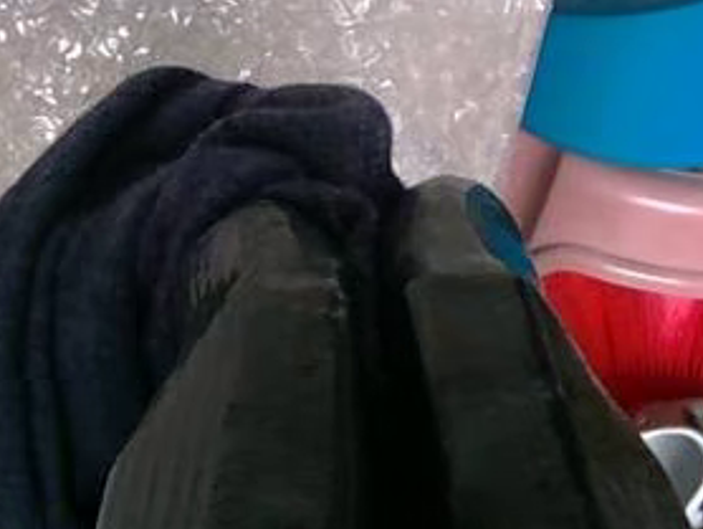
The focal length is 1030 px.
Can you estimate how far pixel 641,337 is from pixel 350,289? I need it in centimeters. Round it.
About 83 cm.

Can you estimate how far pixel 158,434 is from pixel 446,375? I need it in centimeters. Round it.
About 2 cm.

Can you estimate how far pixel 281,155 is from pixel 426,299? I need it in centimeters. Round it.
About 3 cm.

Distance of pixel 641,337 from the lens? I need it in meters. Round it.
0.87 m, roughly.

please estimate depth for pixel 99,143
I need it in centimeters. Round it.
11 cm from the camera.

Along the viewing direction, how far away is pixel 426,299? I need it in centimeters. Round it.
Roughly 8 cm.

